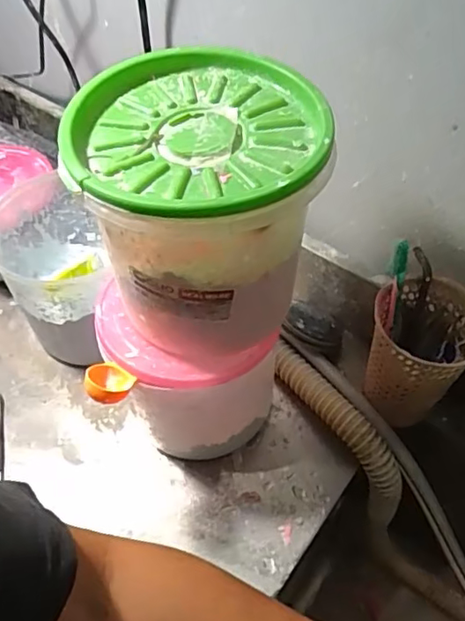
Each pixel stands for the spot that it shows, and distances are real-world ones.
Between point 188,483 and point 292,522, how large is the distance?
0.108m

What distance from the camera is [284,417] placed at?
601mm

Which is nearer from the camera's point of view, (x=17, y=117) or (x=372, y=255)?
(x=372, y=255)

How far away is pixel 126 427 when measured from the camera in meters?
0.604

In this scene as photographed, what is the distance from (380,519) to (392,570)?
164mm

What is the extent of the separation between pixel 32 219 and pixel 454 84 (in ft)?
1.471

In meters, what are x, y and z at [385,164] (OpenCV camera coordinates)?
(0.140, -0.134, 0.511)

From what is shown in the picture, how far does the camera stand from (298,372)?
60.0cm

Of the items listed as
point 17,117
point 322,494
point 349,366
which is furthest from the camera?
point 17,117

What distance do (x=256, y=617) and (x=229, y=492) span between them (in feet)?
0.711

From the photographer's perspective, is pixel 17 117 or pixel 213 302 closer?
pixel 213 302

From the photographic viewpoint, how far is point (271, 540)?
0.529m

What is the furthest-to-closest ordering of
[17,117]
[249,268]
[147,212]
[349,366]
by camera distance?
1. [17,117]
2. [349,366]
3. [249,268]
4. [147,212]

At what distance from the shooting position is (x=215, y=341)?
0.461 meters

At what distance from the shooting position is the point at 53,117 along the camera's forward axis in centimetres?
76.6

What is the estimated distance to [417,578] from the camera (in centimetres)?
74.0

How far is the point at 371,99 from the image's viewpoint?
473 mm

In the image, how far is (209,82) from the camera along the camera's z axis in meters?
0.405

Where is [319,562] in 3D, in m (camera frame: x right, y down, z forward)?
(0.123, 0.355, 0.806)

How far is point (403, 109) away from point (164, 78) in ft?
0.652

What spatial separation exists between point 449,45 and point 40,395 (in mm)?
512

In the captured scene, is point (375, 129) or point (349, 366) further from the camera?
point (349, 366)

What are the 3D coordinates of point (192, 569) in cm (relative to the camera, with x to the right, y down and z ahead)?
(-2.4, 15.6, 34.7)
